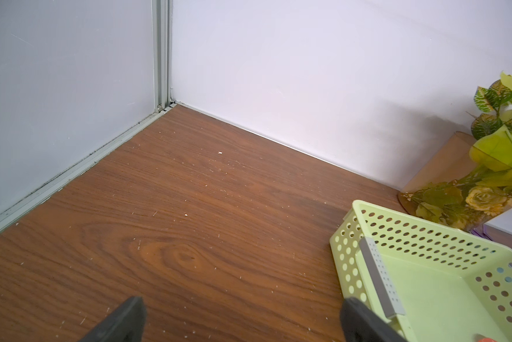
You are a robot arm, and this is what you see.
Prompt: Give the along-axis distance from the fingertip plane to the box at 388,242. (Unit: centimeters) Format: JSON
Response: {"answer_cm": 19.2}

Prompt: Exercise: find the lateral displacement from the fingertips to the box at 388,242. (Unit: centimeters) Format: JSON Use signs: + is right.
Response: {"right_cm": 24.1}

